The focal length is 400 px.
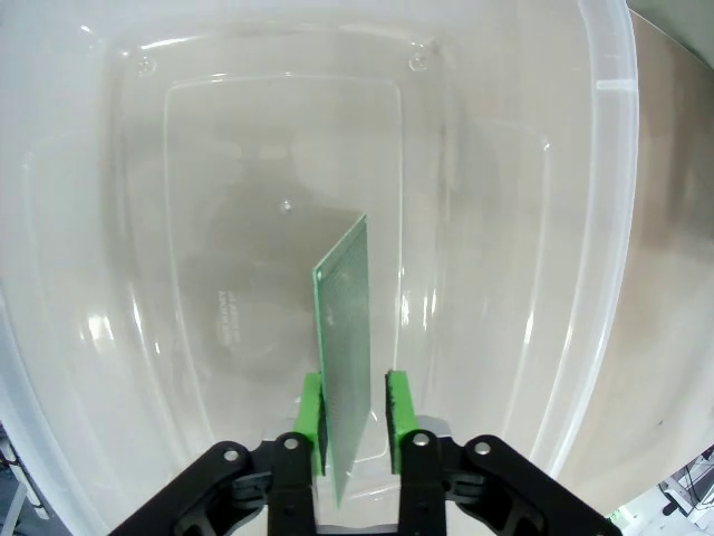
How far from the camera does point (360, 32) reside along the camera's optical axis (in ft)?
0.542

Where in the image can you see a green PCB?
(347, 336)

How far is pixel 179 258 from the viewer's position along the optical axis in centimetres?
18.3

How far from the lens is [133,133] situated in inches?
6.15

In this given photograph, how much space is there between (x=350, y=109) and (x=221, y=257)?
0.094 m

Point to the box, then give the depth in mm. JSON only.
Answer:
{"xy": [608, 223], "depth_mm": 122}

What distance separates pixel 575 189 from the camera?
13.3 centimetres

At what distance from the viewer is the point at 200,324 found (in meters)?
0.197

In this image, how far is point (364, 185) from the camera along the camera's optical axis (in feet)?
0.638

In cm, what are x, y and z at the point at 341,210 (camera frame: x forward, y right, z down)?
(19.6, -0.7, -3.1)

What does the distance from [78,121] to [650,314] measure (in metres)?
0.435

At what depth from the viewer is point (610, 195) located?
119mm

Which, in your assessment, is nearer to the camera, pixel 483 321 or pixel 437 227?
pixel 437 227

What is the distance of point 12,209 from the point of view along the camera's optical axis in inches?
5.85

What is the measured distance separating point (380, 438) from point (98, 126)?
0.244m

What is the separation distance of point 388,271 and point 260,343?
78 millimetres

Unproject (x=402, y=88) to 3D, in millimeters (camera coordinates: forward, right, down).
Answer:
(181, 22, -89)

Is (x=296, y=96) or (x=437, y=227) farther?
(x=437, y=227)
